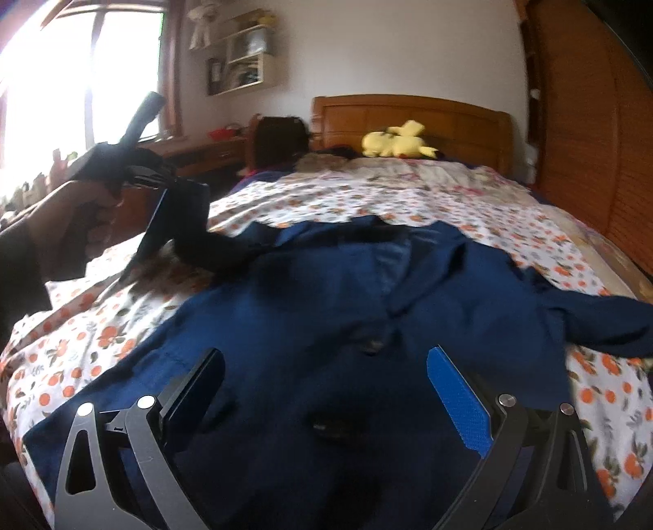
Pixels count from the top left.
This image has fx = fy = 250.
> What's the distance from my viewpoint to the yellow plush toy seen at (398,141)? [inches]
Roughly 53.4 inches
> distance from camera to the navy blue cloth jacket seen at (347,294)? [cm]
Roughly 31.8 centimetres
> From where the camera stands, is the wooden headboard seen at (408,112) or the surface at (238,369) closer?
The surface at (238,369)
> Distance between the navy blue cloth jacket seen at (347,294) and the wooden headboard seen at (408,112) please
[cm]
Roughly 167.6 centimetres
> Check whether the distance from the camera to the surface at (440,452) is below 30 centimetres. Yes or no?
Yes
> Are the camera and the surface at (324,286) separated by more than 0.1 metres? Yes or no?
Yes
